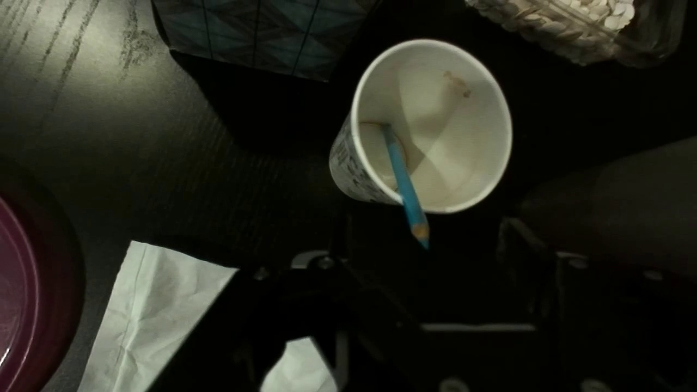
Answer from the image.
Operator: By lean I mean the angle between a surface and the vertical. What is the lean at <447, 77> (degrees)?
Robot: 10°.
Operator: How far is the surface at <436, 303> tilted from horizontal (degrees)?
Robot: 0°.
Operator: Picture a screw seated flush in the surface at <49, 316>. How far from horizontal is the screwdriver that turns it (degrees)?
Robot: 19°.
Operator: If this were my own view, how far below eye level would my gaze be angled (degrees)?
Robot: 73°.
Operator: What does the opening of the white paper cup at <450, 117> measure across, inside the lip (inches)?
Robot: 3 in.
